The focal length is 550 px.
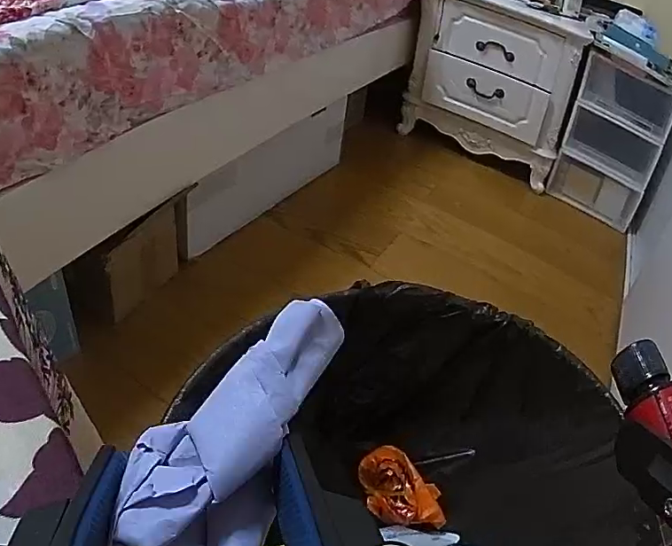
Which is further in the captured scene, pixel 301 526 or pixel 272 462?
pixel 272 462

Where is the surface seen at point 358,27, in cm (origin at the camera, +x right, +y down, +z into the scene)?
(8.9, -63.4, 131.9)

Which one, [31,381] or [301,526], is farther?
[31,381]

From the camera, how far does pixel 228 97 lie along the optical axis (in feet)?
3.169

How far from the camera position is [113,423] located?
856mm

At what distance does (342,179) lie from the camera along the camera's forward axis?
5.222 feet

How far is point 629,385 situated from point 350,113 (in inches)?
65.72

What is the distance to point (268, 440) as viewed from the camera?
11.3 centimetres

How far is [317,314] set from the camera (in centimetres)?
13.4

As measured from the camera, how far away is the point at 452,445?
0.358 m

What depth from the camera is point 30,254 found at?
2.294ft

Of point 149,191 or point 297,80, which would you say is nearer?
point 149,191

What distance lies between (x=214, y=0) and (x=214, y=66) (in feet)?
0.395

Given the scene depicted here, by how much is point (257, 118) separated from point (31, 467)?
1039 millimetres

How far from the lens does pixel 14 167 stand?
1.975 ft

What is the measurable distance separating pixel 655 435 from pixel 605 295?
1437 mm

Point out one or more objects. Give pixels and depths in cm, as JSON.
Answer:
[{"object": "crumpled pale-blue cloth", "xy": [236, 447], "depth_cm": 11.0}, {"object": "orange wrapper", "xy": [400, 488], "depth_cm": 32.5}, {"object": "black-lined trash bin", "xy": [502, 367], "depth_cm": 33.8}, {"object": "bed", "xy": [103, 21], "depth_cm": 63.7}, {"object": "white nightstand", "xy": [493, 74], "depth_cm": 163.0}]

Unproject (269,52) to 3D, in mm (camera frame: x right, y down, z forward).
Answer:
(-113, -439, 1021)
